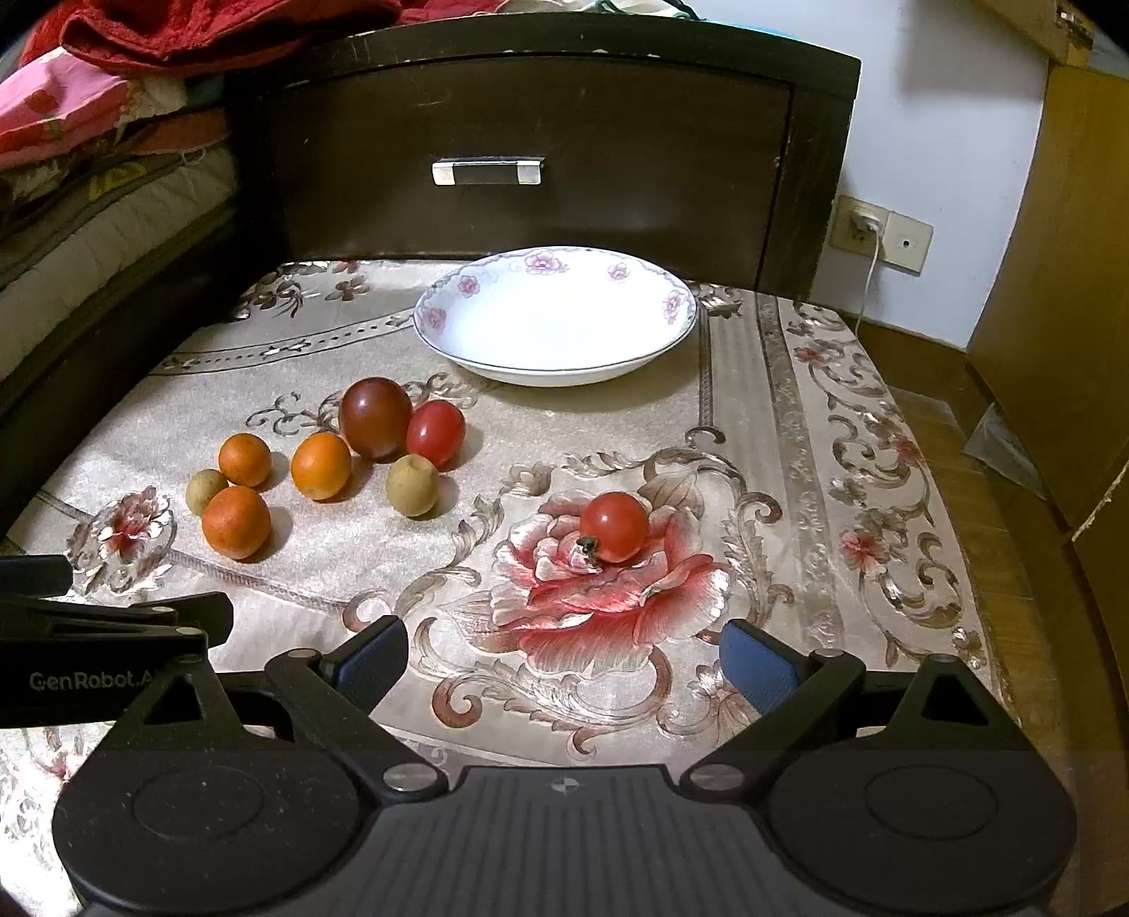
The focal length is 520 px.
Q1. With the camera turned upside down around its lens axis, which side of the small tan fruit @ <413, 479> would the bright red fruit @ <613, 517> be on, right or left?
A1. Left

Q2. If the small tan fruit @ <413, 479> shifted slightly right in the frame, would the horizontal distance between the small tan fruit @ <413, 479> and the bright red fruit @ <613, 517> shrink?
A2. Yes

